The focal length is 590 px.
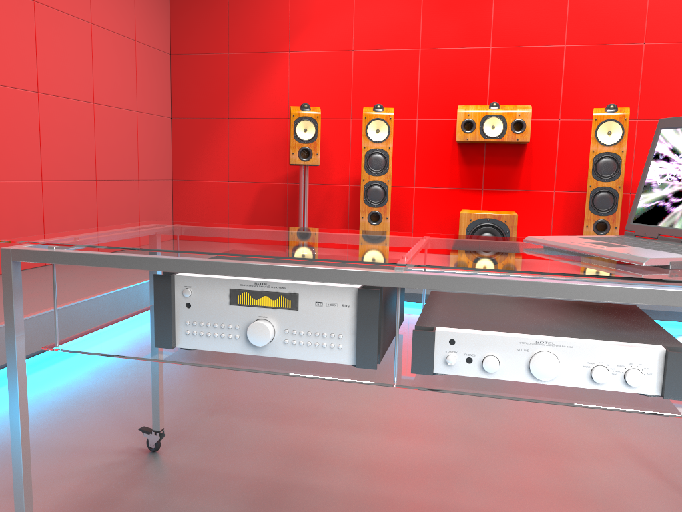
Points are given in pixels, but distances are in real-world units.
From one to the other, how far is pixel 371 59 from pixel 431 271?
1738 millimetres

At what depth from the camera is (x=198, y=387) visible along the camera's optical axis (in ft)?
7.54

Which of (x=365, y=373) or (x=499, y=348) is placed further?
(x=365, y=373)

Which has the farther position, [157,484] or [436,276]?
[157,484]

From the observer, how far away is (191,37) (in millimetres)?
4691

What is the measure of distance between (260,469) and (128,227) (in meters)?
0.77

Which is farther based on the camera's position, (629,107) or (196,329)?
(629,107)

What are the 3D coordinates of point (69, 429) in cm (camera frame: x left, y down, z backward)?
(87, 56, -190)

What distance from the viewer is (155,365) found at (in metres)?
1.70

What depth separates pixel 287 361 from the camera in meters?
1.12

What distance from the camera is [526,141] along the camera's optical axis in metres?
3.99

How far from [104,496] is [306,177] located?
2.86 metres

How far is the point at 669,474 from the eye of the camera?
67.0 inches

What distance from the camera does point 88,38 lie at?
3774mm

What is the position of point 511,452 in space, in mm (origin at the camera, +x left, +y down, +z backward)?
(-523, 603, -1815)

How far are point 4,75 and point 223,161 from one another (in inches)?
72.4

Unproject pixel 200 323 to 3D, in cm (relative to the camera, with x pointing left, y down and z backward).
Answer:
(26, 13, -111)

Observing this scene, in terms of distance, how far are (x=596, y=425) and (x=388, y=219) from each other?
2183 mm

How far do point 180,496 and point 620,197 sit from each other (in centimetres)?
313

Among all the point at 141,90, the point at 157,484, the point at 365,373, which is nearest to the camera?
the point at 365,373

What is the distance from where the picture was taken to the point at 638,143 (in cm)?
404

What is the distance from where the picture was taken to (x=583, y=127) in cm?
411

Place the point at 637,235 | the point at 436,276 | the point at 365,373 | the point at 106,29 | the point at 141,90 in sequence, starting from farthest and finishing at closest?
the point at 141,90
the point at 106,29
the point at 637,235
the point at 365,373
the point at 436,276
